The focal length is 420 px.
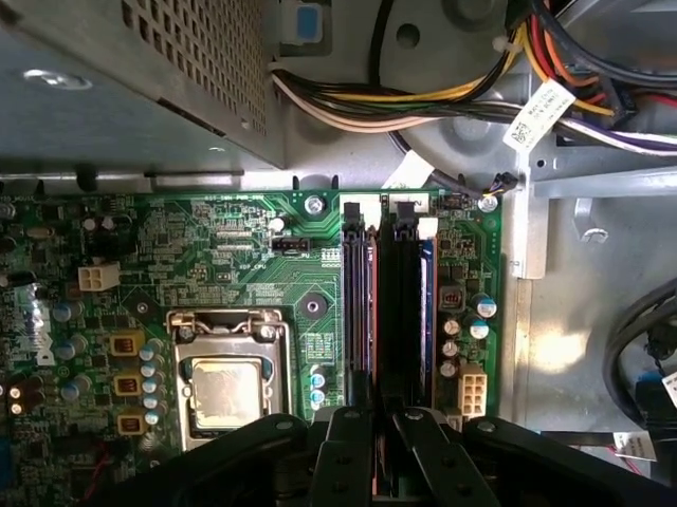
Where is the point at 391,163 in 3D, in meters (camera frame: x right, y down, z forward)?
(0.023, -0.041, 0.179)

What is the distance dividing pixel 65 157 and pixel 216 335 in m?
0.090

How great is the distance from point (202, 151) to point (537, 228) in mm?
141

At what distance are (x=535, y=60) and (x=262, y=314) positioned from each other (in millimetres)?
139

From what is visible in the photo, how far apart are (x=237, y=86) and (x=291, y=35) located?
84mm

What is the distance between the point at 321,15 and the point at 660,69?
0.139 m

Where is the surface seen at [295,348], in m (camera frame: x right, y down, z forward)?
(-0.019, 0.040, 0.183)

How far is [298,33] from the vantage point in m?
0.173

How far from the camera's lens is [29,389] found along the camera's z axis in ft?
0.610

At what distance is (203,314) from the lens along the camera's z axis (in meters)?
0.181

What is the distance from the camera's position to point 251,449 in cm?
9.1

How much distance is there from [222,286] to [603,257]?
0.175 metres

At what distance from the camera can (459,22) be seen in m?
0.174

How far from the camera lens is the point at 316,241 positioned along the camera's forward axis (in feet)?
0.581

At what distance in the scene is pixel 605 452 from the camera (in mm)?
198

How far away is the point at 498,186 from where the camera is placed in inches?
6.75

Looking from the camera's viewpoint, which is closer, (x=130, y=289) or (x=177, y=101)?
(x=177, y=101)

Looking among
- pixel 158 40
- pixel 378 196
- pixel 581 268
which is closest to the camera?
pixel 158 40

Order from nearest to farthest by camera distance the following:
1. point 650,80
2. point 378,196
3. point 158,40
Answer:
point 158,40 → point 650,80 → point 378,196

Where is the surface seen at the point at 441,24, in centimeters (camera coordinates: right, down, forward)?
(4.3, -9.8, 17.4)

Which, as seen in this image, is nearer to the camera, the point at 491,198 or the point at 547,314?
the point at 491,198

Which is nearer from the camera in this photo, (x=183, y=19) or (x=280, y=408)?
(x=183, y=19)

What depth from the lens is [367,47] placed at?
0.174m
